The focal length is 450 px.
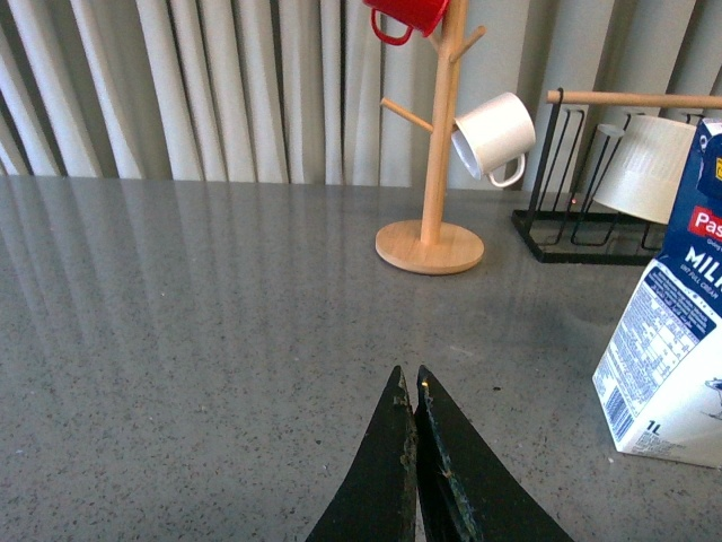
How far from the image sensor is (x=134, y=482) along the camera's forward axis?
0.261 meters

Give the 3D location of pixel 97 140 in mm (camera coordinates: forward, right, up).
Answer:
(728, -431, 225)

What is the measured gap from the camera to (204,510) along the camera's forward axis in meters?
0.248

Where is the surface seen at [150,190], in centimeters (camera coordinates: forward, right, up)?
(68.8, -32.5, 13.5)

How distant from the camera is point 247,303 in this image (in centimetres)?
42.9

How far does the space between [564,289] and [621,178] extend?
0.434ft

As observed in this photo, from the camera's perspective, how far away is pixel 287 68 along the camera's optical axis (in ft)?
2.119

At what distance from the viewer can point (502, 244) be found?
1.859 feet

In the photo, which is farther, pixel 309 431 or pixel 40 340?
pixel 40 340

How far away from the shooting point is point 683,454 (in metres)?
0.276

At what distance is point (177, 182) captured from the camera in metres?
0.724

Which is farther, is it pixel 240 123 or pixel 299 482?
pixel 240 123

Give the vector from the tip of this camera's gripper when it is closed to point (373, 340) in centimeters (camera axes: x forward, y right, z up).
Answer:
(28.6, 0.1, -3.2)

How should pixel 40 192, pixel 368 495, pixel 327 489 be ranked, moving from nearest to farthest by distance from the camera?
1. pixel 368 495
2. pixel 327 489
3. pixel 40 192

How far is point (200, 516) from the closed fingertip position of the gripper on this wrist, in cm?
20.5

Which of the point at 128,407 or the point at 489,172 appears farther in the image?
the point at 489,172

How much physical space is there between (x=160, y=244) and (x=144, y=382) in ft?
0.804

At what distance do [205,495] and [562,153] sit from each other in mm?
672

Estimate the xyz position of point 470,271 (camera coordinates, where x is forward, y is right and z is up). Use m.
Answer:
(0.501, 0.121, 0.008)

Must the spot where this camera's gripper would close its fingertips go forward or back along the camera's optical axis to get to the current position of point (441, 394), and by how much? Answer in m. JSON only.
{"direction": "back", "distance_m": 0.017}

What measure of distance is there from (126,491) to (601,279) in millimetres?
483

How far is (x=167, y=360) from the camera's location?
35.5cm

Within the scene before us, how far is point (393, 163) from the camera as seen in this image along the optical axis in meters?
0.722

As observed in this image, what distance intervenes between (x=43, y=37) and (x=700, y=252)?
812mm

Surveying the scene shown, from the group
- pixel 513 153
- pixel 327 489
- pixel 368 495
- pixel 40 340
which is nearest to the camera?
pixel 368 495

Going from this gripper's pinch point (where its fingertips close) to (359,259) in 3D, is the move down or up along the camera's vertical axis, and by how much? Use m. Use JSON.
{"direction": "up", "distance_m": 0.043}

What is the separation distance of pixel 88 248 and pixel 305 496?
41.3 centimetres
